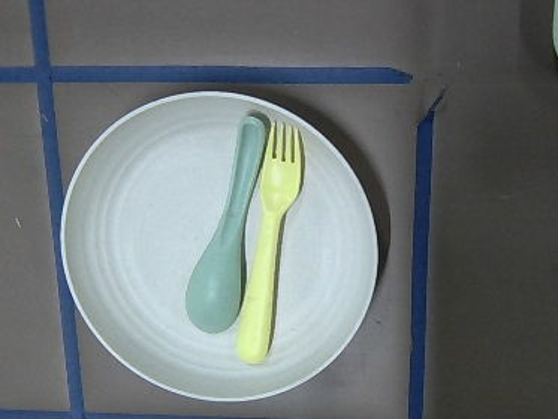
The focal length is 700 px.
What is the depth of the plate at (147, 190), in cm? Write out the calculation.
Real size ~ 20.5 cm
Edges: (62, 246), (376, 246)
Size in the image = 376 - 62 = 314 px
Depth = focal length * real size / size in the image = 700 * 20.5 / 314 = 45.7 cm
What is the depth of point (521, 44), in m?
0.426
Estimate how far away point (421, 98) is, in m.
0.438
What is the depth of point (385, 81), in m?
0.437
